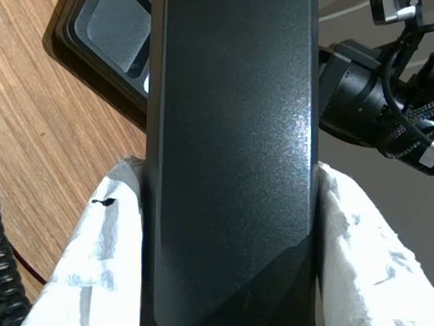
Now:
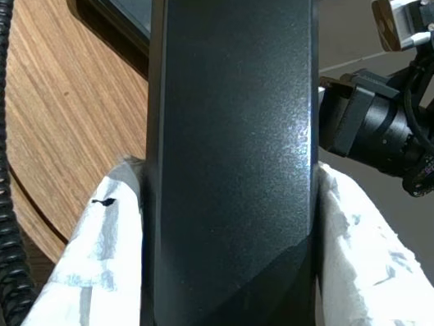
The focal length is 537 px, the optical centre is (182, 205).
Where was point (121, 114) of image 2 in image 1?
[98, 152]
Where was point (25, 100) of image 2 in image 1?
[2, 143]
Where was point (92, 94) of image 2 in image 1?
[68, 133]
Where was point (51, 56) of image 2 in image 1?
[27, 98]
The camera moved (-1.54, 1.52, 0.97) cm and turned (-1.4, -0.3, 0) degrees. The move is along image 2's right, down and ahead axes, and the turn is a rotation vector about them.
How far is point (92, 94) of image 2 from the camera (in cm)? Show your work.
Match in image 1: (68, 133)
Lens distortion: small
Corrected for the turn = (68, 133) rotated by (1.4, 0.3, 0) degrees = (71, 120)
Disparity in y = 120 - 94 = 26 px
Pixels from centre = 120 - 205 = -85 px
Depth = (focal length · move down - pixels from centre · move ahead) / disparity = (537 · 1.52 - (-85) · 0.97) / 26 = (816.24 - (-82.45)) / 26 = 898.69 / 26 = 34.6 cm
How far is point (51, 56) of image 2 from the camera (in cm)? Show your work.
Match in image 1: (27, 98)
Lens distortion: small
Corrected for the turn = (27, 98) rotated by (1.4, 0.3, 0) degrees = (29, 84)
Disparity in y = 84 - 56 = 28 px
Pixels from centre = 84 - 205 = -121 px
Depth = (focal length · move down - pixels from centre · move ahead) / disparity = (537 · 1.52 - (-121) · 0.97) / 28 = (816.24 - (-117.37)) / 28 = 933.61 / 28 = 33.3 cm
